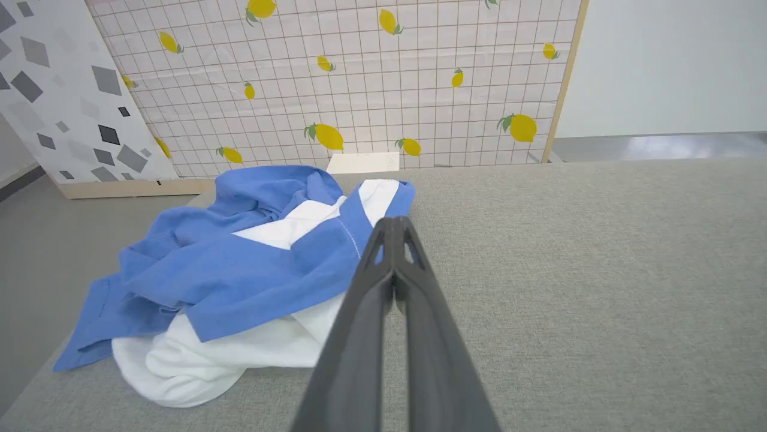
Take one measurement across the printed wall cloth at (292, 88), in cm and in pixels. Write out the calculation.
Real size ~ 124.9 cm
Endpoints: (132, 88), (559, 88)
Apparent size = 559 - 132 = 427 px
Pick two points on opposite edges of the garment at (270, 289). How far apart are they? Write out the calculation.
Real size ~ 11.4 cm
Endpoints: (245, 229), (303, 366)
Apparent size = sqrt((303 - 245)**2 + (366 - 229)**2) = 149 px
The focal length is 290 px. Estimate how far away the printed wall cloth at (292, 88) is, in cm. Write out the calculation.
Distance = focal length * real size / apparent size = 290 * 124.9 / 427 = 84.8 cm
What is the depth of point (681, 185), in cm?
34.3
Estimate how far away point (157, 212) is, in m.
1.050
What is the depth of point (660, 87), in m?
0.941
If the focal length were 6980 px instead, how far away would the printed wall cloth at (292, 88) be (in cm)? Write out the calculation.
Distance = focal length * real size / apparent size = 6980 * 124.9 / 427 = 2041.7 cm
